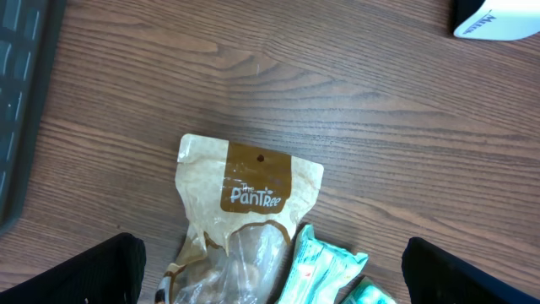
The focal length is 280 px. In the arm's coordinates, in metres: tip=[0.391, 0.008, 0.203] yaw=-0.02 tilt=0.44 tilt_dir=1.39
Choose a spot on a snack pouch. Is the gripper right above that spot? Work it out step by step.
Snack pouch: at (248, 186)
Going straight down, the gripper lands at: (257, 186)
Gap right in the picture ~ -0.008 m
Gap up in the picture ~ 0.001 m
Picture right, in the arm's axes = (cos(yaw), sin(yaw)) = (cos(-0.02), sin(-0.02)) = (1.000, -0.020)
Picture up, in the arm's axes = (-sin(yaw), cos(yaw)) = (0.020, 1.000)
Move = gap right * picture right + gap up * picture up = -0.008 * (1.000, -0.020) + 0.001 * (0.020, 1.000) = (-0.008, 0.001) m
Target = tip + move = (0.391, 0.008) + (-0.008, 0.001) = (0.383, 0.009) m
Length of the move = sqrt((-0.008)**2 + 0.001**2) = 0.008 m
Lined up (within 0.02 m)? 0.008 < 0.02, so yes
